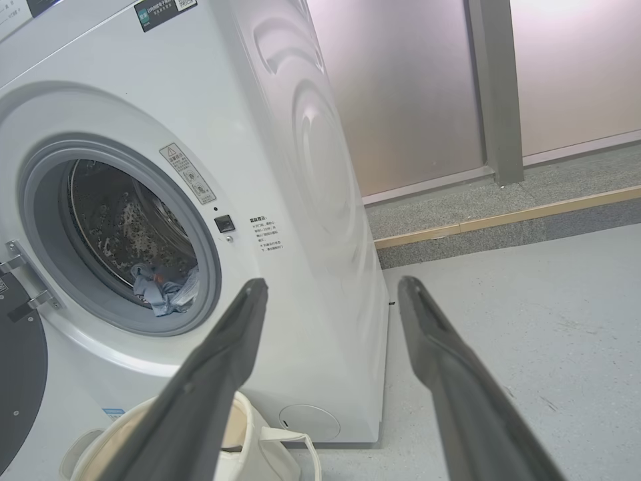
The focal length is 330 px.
Query: Estimate how far from the lens the spot at x=541, y=322 is. Use mm.
Result: 719 mm
Query: Depth to the spot at x=266, y=137, please. Use mm.
Result: 382 mm
Query: distance from camera to the spot at x=235, y=47? Use mm.
Result: 351 mm
Query: Of the spot at x=557, y=313 and the spot at x=597, y=27, which one is farther from the camera?
Result: the spot at x=597, y=27
Query: What's the distance to the spot at x=615, y=452 from the camera position? Use mm.
Result: 456 mm
Query: The spot at x=193, y=32 is how far from the camera? Use mm.
Result: 336 mm
Query: What is the distance between the spot at x=235, y=47 and the spot at x=557, y=313, measured point to point? Use mm.
Result: 825 mm
